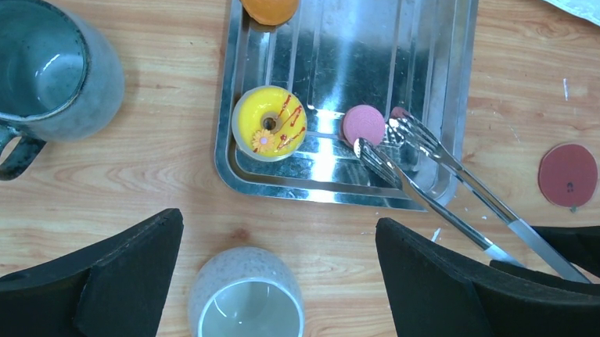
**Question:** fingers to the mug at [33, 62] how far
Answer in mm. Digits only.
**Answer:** 266

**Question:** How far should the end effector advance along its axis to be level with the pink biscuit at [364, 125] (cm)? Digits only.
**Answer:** 18.5

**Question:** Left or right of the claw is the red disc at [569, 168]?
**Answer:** right

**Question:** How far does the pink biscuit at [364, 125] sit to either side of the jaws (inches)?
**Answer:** right: 3.3

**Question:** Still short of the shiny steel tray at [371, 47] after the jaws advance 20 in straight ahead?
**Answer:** Nope

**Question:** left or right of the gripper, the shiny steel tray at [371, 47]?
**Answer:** right

